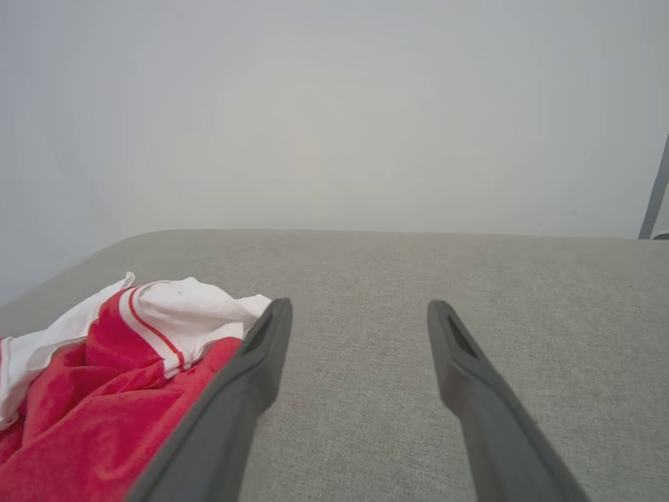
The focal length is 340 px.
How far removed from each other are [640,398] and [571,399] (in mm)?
39

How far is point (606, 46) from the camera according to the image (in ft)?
1.451

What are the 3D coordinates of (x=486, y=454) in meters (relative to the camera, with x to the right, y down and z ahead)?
(0.029, 0.039, 0.061)

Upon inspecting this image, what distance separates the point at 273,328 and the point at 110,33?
0.915 m

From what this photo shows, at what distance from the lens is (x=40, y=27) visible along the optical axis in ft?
2.640

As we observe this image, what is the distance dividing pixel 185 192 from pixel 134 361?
0.695 m

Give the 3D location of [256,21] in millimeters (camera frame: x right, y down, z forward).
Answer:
(-133, -391, 619)

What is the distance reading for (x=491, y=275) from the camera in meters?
0.317

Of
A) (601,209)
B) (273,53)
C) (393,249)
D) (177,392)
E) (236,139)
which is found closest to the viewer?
(177,392)

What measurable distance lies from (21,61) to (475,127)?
107.9 cm

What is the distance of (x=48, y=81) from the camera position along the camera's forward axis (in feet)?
2.895

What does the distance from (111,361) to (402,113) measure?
0.537m

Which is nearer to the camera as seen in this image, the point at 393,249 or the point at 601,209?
the point at 393,249

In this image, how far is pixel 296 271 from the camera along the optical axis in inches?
15.18

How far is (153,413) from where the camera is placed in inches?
7.55

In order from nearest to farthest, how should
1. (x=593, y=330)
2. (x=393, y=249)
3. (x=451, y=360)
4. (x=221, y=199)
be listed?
(x=451, y=360) → (x=593, y=330) → (x=393, y=249) → (x=221, y=199)

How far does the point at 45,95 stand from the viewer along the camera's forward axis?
0.908 m

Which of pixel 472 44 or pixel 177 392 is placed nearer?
pixel 177 392

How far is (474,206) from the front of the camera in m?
0.610

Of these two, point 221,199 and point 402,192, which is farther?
point 221,199

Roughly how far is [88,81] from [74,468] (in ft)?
3.082

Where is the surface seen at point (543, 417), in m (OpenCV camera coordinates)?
(0.121, 0.097, 0.182)

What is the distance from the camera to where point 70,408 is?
21.3 cm
